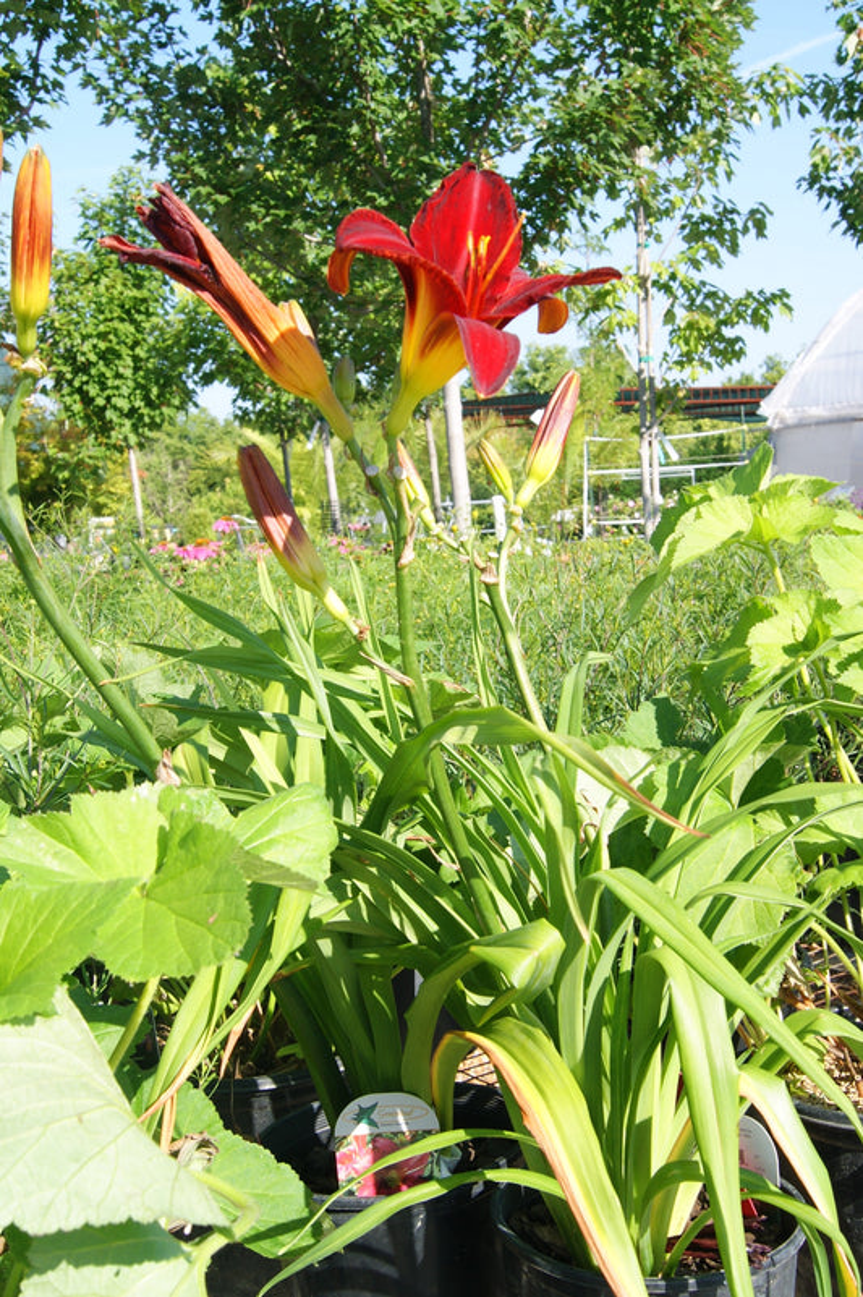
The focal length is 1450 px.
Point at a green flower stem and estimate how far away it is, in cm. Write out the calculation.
Position in the image: (425, 714)
Endpoints: (391, 447), (488, 928)
Size in the image = sqrt((488 - 391)**2 + (928 - 447)**2) = 491 px
Real size ~ 31.9 cm
Distance = focal length * real size / size in the image = 1450 * 31.9 / 491 = 94.2 cm
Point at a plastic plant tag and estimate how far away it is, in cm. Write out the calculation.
Position in the image: (384, 1139)
Endpoints: (335, 1150), (457, 1150)
Size in the image = 457 - 335 = 122 px
Real size ~ 8.3 cm
Distance = focal length * real size / size in the image = 1450 * 8.3 / 122 = 98.6 cm
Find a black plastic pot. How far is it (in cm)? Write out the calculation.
Position in the image: (259, 1100)
Endpoints: (217, 1111), (313, 1087)
Size in the image = sqrt((313 - 217)**2 + (1111 - 1087)**2) = 99 px
Real size ~ 7.8 cm
Distance = focal length * real size / size in the image = 1450 * 7.8 / 99 = 114.2 cm
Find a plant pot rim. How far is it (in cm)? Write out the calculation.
Position in the image: (650, 1281)
Endpoints: (504, 1236), (795, 1252)
Size in the image = sqrt((795 - 504)**2 + (1252 - 1236)**2) = 291 px
Real size ~ 17.7 cm
Distance = focal length * real size / size in the image = 1450 * 17.7 / 291 = 88.2 cm
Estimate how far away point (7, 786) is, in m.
1.242
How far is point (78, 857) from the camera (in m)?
0.817
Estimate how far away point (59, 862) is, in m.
0.813
